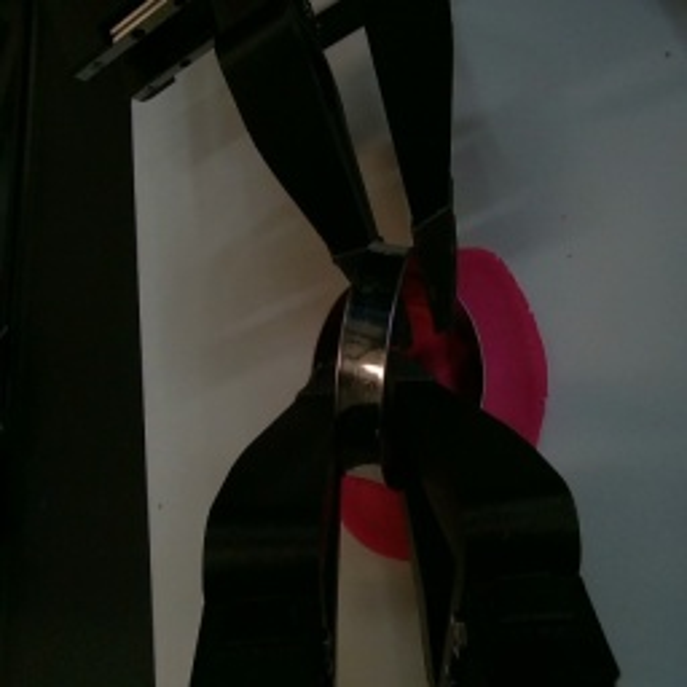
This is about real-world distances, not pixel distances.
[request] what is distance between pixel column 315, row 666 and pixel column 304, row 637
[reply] 4 millimetres.
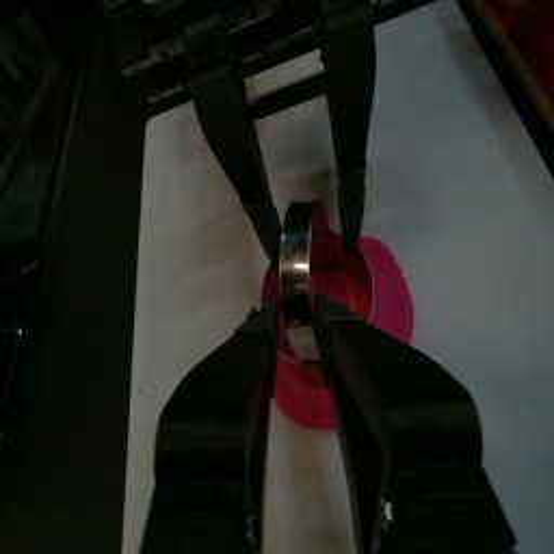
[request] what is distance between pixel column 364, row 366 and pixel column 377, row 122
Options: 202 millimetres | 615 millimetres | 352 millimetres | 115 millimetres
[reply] 202 millimetres
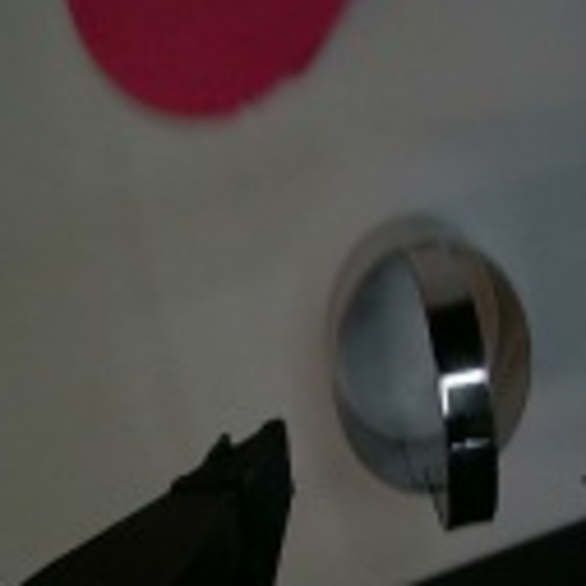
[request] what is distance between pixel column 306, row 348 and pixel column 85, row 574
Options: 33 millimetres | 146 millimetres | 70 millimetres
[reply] 146 millimetres
